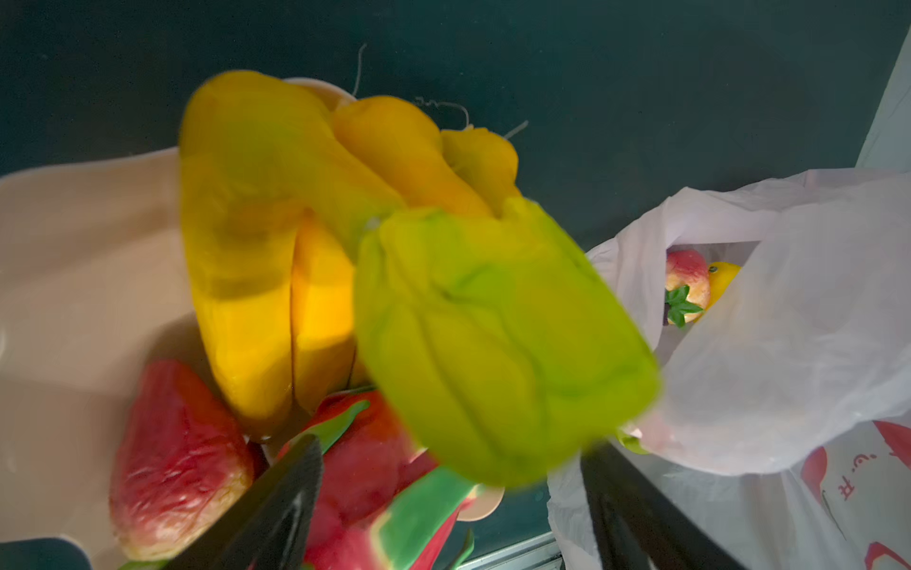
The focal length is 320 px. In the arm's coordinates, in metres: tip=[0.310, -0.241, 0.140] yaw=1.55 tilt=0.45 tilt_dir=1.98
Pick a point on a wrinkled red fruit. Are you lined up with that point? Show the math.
Wrinkled red fruit: pixel (181, 476)
Where the gripper would land: (373, 306)
Offset right in the picture ≈ -0.088 m
Offset up in the picture ≈ -0.029 m
Picture right, in the arm's axes = (cos(yaw), sin(yaw)) = (cos(1.55), sin(1.55)) = (0.021, 1.000)
Picture up, in the arm's axes = (-sin(yaw), cos(yaw)) = (-1.000, 0.021)
Move = offset right × picture right + offset up × picture up = -0.088 × (0.021, 1.000) + (-0.029) × (-1.000, 0.021) = (0.027, -0.089) m
Target = tip + move = (0.310, -0.241) + (0.027, -0.089) = (0.337, -0.330) m
Length of the move = √(0.027² + (-0.089)²) = 0.093 m
Lined up (within 0.02 m)? 0.093 ≥ 0.02, so no
